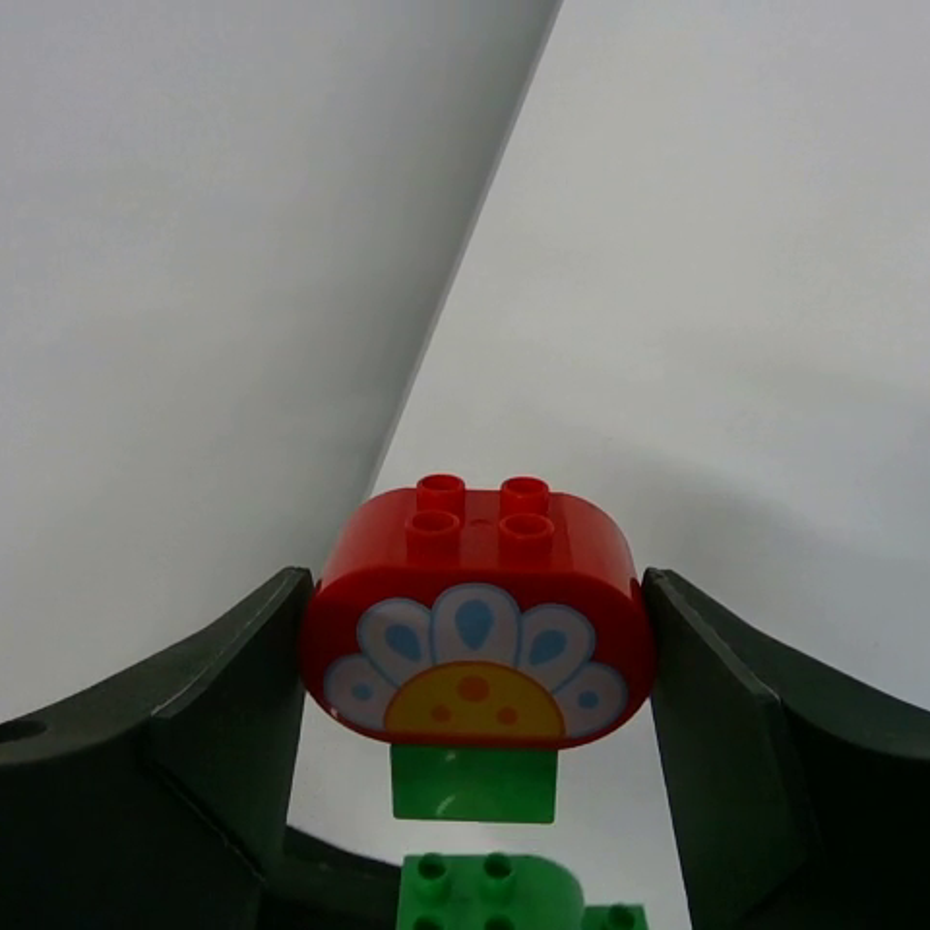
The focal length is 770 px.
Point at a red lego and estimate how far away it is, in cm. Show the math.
Pixel: (475, 619)
Endpoints: (311, 607), (646, 615)
Size in the image = √((646 - 311)² + (615 - 607)²) = 335 px
Real size ≈ 5.6 cm
Depth = focal length · real size / size in the image = 770 · 5.6 / 335 = 12.9 cm
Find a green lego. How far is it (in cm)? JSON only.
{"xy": [450, 892], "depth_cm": 18.1}
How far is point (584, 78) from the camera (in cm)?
43.7
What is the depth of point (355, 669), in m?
0.13
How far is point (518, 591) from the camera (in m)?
0.12
